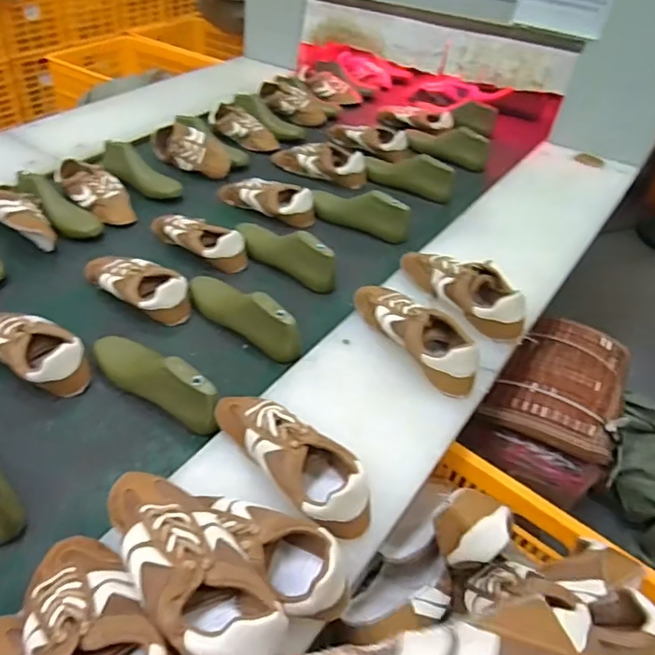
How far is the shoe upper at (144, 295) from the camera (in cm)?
99.7
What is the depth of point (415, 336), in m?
0.808
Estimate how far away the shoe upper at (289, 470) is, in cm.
66.2
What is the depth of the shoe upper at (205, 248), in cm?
110.7
